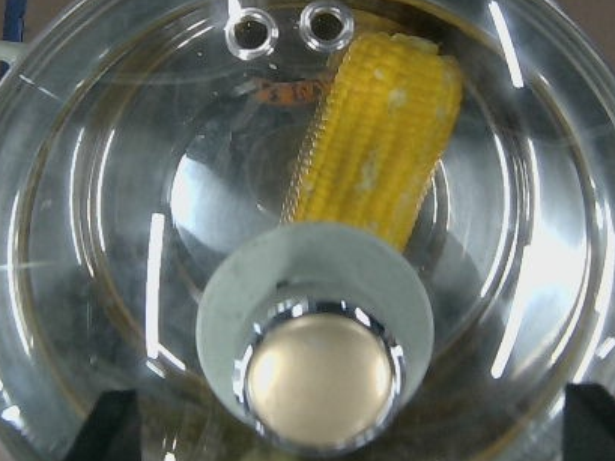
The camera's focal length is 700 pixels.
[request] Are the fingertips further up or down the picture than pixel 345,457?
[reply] Up
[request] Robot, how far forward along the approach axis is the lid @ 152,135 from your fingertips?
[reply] Approx. 15.3 cm
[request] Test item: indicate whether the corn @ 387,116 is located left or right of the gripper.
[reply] Right
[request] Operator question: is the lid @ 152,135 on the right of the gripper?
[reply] No
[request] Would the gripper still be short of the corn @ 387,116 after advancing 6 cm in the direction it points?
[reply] Yes
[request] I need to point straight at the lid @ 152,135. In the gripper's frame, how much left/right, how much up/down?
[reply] Left by 7.5 cm, up by 4.7 cm
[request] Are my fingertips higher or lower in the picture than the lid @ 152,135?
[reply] Lower
